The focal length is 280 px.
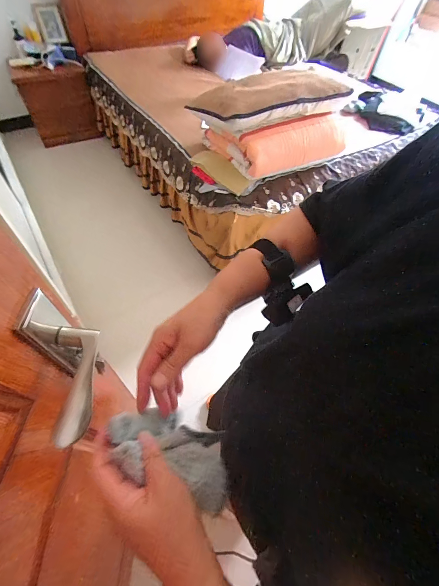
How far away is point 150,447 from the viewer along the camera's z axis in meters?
0.279

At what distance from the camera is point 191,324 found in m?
0.307

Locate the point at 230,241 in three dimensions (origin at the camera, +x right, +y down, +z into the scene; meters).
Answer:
(0.053, -0.241, 1.296)

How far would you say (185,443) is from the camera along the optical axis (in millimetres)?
290

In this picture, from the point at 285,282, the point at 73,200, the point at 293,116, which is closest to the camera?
the point at 285,282

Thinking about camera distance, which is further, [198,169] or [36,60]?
[36,60]

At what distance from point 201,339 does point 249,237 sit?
1066 millimetres

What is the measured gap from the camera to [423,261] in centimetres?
29.3

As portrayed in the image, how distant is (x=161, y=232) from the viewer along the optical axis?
1.763m

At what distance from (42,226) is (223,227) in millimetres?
993

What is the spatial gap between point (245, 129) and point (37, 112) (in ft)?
5.782

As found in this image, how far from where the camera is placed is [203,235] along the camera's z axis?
141.8 cm

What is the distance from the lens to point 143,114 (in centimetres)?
161.8

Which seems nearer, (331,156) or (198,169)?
(198,169)

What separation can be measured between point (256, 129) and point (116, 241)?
1013 mm

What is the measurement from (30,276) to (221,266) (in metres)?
1.099

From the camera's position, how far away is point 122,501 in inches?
9.52

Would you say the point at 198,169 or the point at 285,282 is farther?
the point at 198,169

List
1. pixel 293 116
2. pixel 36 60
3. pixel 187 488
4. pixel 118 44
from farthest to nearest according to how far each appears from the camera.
pixel 118 44 → pixel 36 60 → pixel 293 116 → pixel 187 488

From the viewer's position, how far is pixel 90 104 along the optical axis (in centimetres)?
191.6

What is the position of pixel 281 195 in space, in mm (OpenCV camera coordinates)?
(285, -454, 1276)

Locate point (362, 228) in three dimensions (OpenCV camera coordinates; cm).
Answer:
(15.6, -7.1, 30.6)

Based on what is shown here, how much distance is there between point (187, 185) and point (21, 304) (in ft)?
3.982
